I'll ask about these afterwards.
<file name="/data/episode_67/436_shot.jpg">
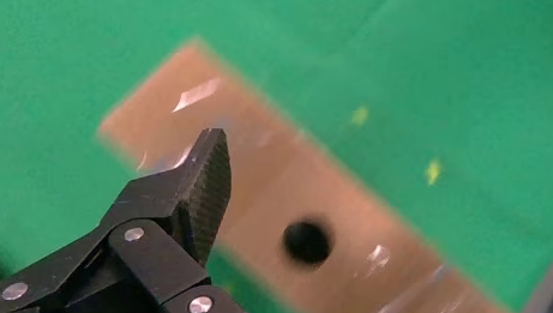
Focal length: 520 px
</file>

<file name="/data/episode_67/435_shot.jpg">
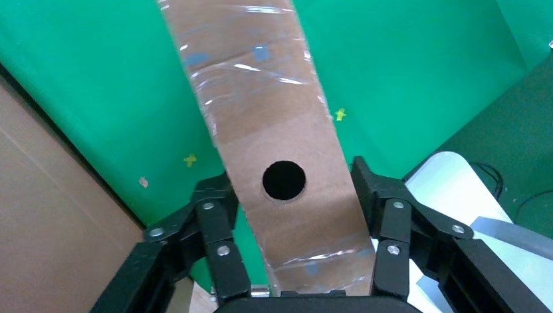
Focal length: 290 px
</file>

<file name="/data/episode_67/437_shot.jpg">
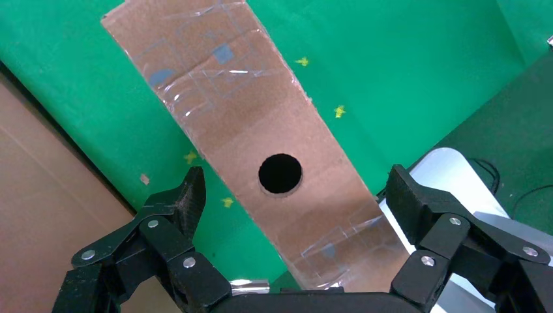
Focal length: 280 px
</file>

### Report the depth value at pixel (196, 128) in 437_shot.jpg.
The range from the camera to pixel (196, 128) in 437_shot.jpg is 128 mm.

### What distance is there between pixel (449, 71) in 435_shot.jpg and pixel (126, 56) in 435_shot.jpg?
Measured in 3D, the distance from pixel (449, 71) in 435_shot.jpg to pixel (126, 56) in 435_shot.jpg is 434 mm.

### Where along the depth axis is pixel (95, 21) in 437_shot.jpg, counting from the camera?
Pixel (95, 21) in 437_shot.jpg sits 301 mm from the camera.

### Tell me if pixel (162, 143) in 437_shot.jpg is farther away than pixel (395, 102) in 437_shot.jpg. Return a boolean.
False

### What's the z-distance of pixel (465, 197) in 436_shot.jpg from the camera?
The distance from the camera to pixel (465, 197) in 436_shot.jpg is 449 mm.

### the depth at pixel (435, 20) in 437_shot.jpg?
Along the camera's viewing axis, pixel (435, 20) in 437_shot.jpg is 402 mm out.

